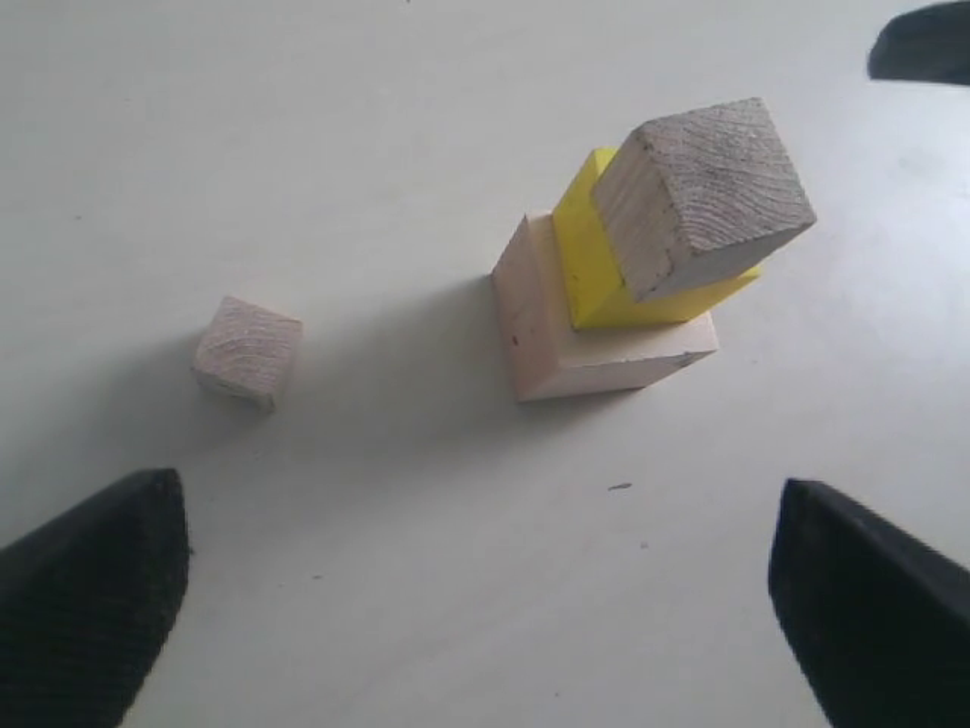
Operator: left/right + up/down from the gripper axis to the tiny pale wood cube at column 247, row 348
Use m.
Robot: It's 0.110 m left and 0.057 m down.
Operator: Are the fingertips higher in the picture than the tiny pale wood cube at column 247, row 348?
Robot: No.
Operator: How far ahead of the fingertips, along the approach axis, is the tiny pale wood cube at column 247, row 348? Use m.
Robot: About 0.221 m, forward only.
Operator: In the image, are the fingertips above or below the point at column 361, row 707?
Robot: In the image, the fingertips are above the point at column 361, row 707.
